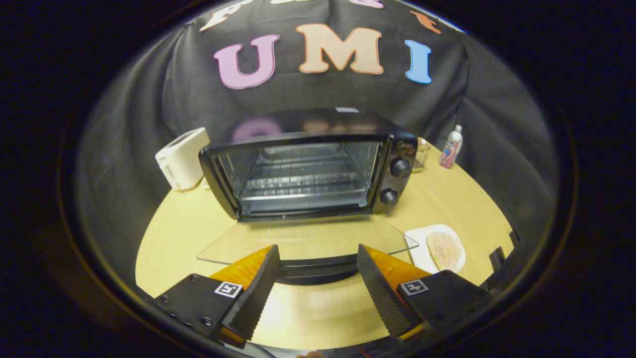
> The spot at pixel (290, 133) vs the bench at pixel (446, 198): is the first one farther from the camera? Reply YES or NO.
NO
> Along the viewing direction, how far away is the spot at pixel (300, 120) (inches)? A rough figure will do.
10 in
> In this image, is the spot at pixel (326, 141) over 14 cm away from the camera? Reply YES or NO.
YES
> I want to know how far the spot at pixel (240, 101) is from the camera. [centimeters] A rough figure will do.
53 cm
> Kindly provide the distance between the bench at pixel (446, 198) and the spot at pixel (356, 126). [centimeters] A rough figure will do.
36 cm
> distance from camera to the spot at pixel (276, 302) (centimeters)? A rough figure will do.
18 cm
